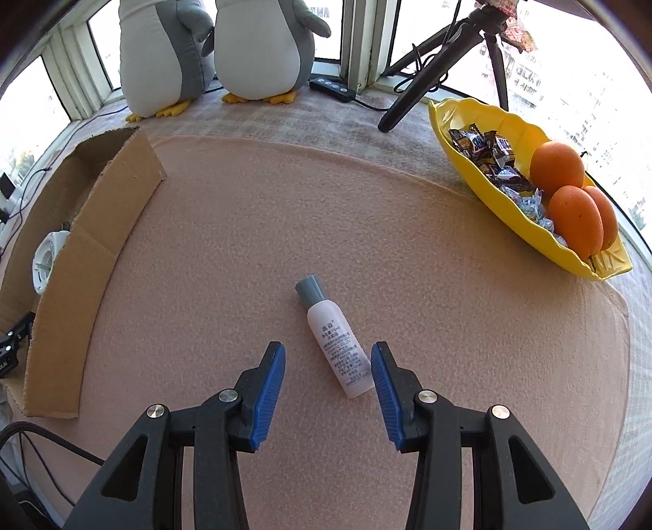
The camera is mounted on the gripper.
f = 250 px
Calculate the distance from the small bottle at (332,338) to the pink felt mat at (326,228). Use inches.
3.2 in
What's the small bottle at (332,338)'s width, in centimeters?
1.9 cm
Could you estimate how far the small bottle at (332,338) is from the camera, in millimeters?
127 mm
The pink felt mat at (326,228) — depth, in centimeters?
17.5 cm
